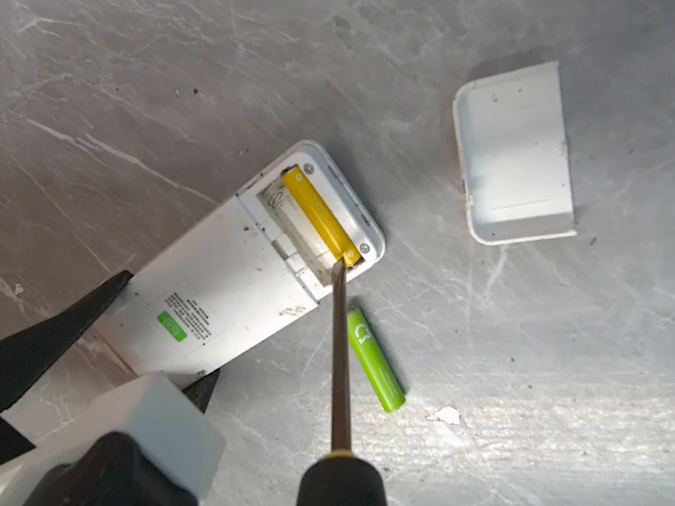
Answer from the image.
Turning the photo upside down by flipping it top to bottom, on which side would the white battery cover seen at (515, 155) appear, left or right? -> right
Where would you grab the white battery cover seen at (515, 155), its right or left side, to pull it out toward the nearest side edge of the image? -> right
